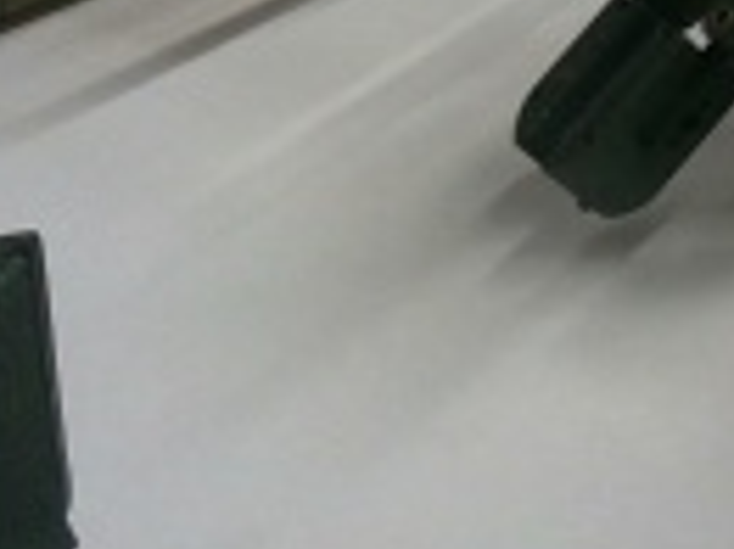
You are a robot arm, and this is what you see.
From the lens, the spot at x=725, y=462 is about 222 mm away.
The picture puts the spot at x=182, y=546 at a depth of 210 mm.
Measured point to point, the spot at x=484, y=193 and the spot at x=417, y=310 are 50 mm apart.
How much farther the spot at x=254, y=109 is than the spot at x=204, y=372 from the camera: 86 mm.
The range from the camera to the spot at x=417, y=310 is 260 mm.
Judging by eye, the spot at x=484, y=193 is 298 mm from the camera.
